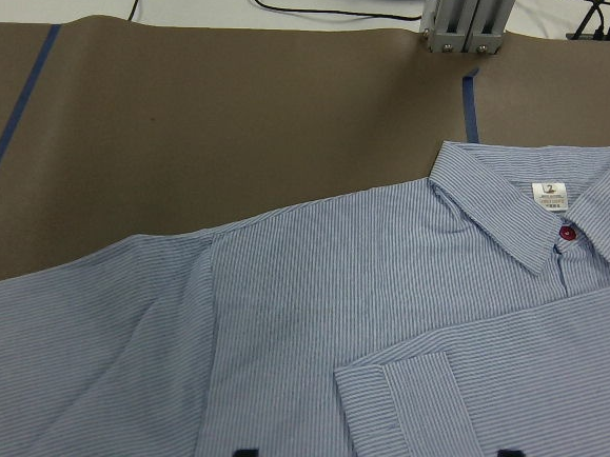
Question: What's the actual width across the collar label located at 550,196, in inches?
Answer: Roughly 1.0 inches.

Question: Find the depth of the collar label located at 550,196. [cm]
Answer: Roughly 38.6 centimetres.

